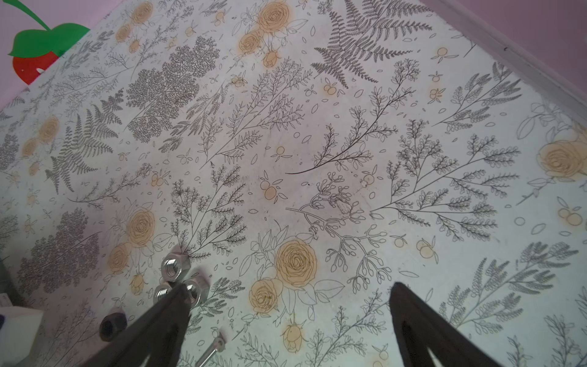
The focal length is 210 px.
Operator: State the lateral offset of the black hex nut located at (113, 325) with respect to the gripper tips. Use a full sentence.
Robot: The horizontal offset in the image from the tool tip to the black hex nut located at (113, 325) is 7.1 in to the left.
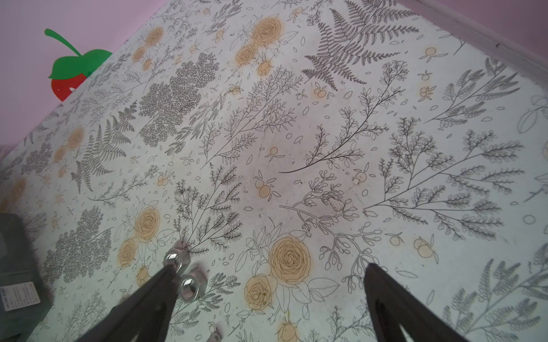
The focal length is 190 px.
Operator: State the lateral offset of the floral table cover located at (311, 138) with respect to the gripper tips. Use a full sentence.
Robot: The horizontal offset in the image from the tool tip to the floral table cover located at (311, 138) is 1.6 in to the right.
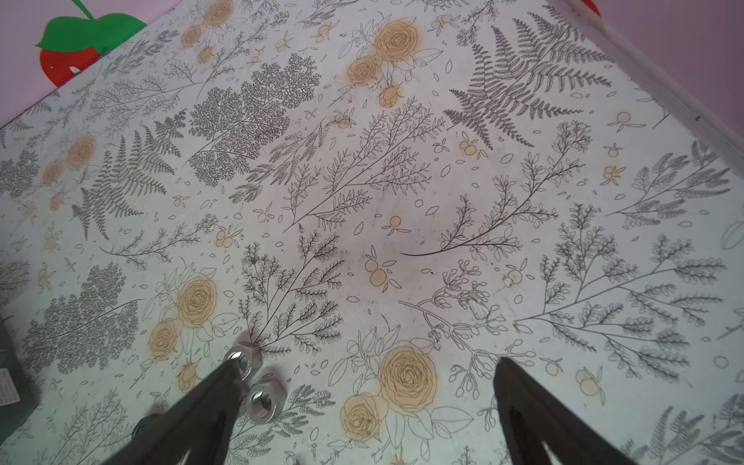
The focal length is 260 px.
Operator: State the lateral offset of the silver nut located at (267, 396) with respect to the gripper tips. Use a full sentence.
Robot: The horizontal offset in the image from the tool tip to the silver nut located at (267, 396) is 2.9 in to the left.
